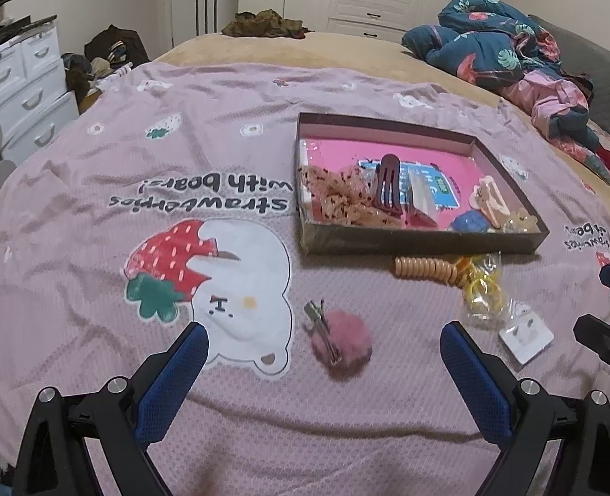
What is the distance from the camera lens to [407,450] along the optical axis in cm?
14.8

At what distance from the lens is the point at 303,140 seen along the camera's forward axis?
39.2cm

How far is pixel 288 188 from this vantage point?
0.313 m

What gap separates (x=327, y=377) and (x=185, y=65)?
2.975 ft

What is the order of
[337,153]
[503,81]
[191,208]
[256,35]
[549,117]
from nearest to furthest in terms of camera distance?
[191,208] < [337,153] < [549,117] < [503,81] < [256,35]

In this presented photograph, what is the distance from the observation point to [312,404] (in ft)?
0.549

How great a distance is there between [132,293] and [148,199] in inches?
4.87

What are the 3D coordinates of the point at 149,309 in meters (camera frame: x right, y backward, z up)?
(-0.124, -0.200, -0.048)

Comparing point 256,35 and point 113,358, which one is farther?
point 256,35

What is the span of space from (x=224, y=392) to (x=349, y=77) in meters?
0.653

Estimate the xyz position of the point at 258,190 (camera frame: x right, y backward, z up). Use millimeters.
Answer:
(-50, -303, 62)

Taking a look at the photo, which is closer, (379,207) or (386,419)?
(386,419)

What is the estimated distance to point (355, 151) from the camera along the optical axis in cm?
38.2

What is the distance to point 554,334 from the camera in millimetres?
202

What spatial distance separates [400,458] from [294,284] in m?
0.158

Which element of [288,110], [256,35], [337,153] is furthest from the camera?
[256,35]

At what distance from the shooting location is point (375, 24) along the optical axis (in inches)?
76.76

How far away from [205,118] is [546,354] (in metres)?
0.533

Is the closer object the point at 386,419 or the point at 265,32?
the point at 386,419

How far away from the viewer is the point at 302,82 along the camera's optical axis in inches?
21.74

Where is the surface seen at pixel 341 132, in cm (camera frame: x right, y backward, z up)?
(5.2, -39.7, 17.0)

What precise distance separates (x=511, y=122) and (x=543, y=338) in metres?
0.660

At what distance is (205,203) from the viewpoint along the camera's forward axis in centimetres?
29.0
